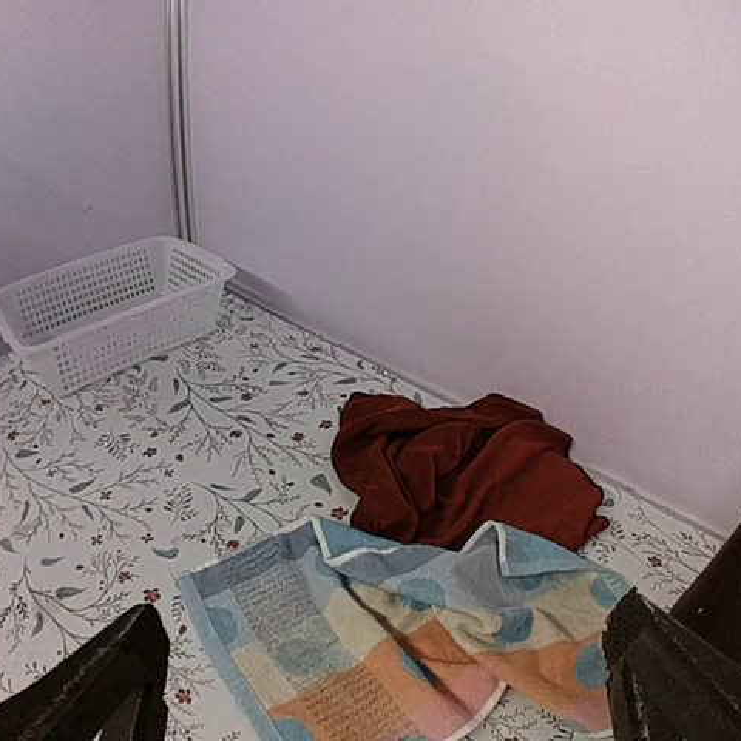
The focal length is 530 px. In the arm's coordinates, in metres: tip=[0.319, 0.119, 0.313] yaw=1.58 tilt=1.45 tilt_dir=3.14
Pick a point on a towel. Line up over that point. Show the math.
Towel: at (431, 471)
Spot straight below the gripper: below the picture
Error right in the picture ≈ 0.064 m
Error up in the picture ≈ 0.327 m
Picture right, in the arm's axes = (cos(yaw), sin(yaw)) = (cos(1.58), sin(1.58)) = (-0.009, 1.000)
Picture up, in the arm's axes = (-sin(yaw), cos(yaw)) = (-1.000, -0.009)
Move = error right × picture right + error up × picture up = 0.064 × (-0.009, 1.000) + 0.327 × (-1.000, -0.009) = (-0.328, 0.061) m
Target = tip + move = (0.319, 0.119) + (-0.328, 0.061) = (-0.009, 0.180) m
Length of the move = √((-0.328)² + 0.061²) = 0.334 m
Lined up before moving (within 0.02 m)? 0.334 ≥ 0.02, so no
